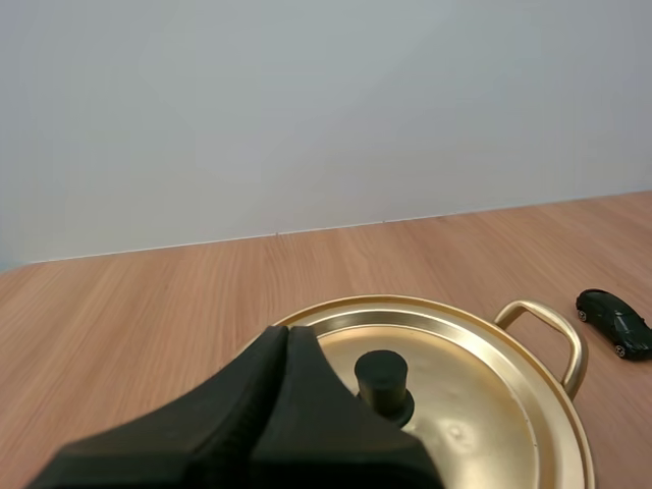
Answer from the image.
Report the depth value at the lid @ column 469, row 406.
Seen from the camera, the lid @ column 469, row 406 lies at a depth of 0.195 m.
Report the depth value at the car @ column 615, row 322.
Seen from the camera, the car @ column 615, row 322 lies at a depth of 0.295 m.
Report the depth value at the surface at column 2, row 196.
Seen from the camera, the surface at column 2, row 196 lies at a depth of 0.430 m.
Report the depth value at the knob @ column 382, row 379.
Seen from the camera, the knob @ column 382, row 379 lies at a depth of 0.171 m.
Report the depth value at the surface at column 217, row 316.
Seen from the camera, the surface at column 217, row 316 lies at a depth of 0.367 m.
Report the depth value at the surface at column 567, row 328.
Seen from the camera, the surface at column 567, row 328 lies at a depth of 0.191 m.
